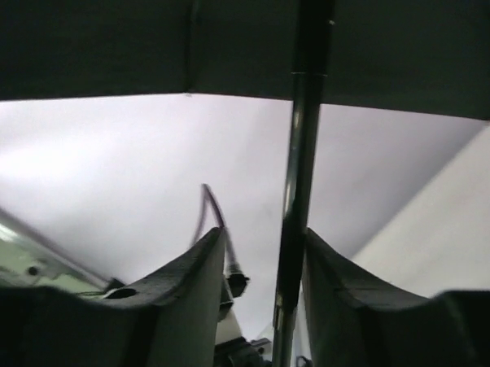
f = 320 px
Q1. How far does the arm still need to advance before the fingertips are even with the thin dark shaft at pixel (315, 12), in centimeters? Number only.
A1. 4.0

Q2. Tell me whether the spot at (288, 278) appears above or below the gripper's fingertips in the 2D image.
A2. below

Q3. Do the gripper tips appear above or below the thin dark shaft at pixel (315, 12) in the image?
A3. below

